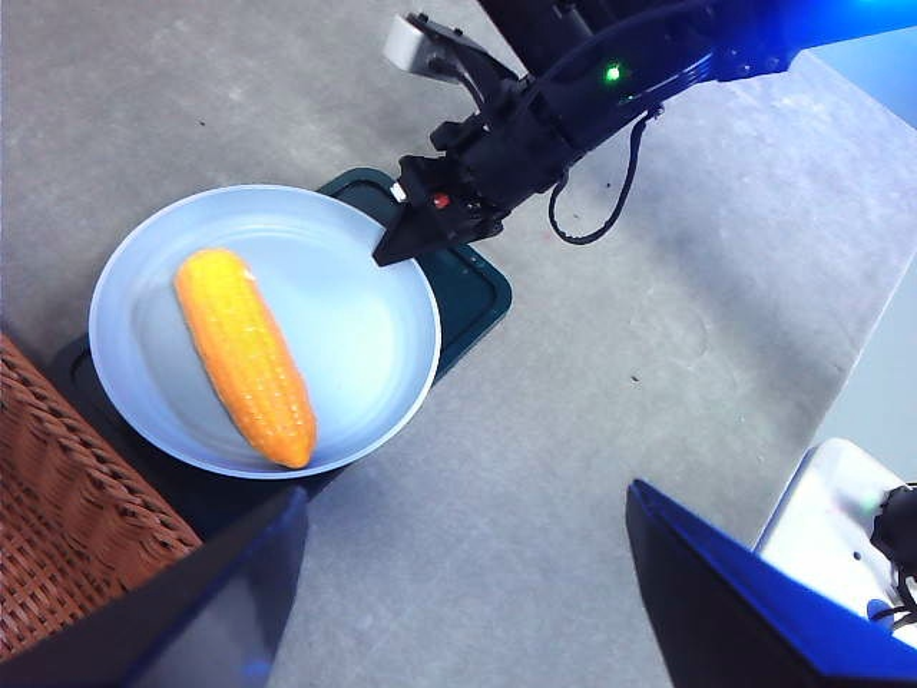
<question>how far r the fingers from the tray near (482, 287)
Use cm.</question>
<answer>approximately 37.4 centimeters</answer>
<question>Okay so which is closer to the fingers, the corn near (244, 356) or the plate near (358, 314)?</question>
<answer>the corn</answer>
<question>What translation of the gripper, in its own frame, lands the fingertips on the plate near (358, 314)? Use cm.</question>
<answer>left 7.8 centimeters / down 6.7 centimeters / forward 32.5 centimeters</answer>
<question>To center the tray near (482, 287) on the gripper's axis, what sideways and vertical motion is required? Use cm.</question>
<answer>right 0.9 centimeters / down 6.0 centimeters</answer>
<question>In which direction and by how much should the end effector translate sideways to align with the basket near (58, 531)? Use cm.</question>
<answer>left 21.2 centimeters</answer>
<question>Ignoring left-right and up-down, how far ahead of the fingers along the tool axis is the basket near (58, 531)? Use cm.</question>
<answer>approximately 17.6 centimeters</answer>
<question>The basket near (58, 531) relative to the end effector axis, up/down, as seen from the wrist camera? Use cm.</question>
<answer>down 13.6 centimeters</answer>
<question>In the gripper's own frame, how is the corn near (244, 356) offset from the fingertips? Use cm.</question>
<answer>left 13.1 centimeters / down 6.7 centimeters / forward 24.5 centimeters</answer>
